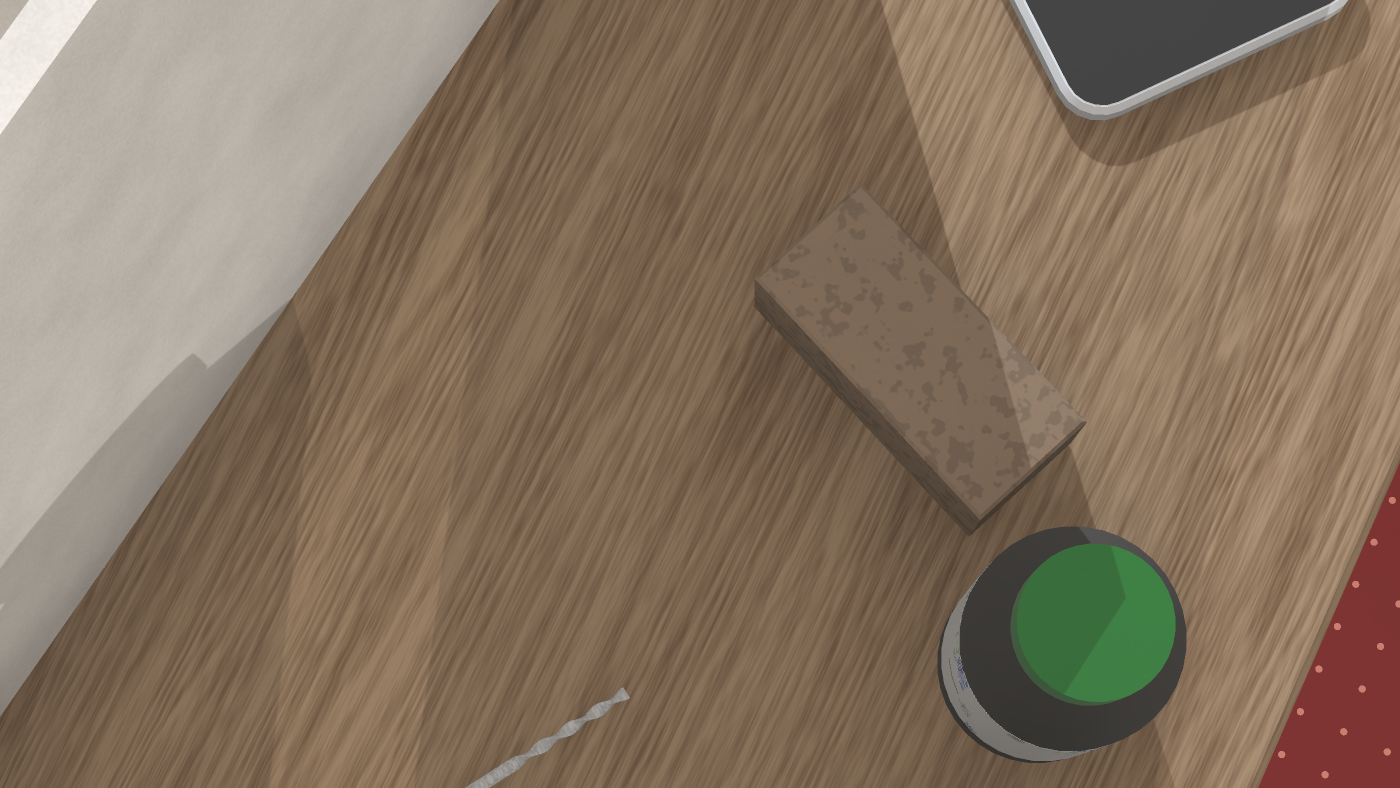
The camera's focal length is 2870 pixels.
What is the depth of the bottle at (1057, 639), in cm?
56.6
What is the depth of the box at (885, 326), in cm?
63.8
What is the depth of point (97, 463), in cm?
61.0
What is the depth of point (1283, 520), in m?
0.66
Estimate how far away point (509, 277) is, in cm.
67.4
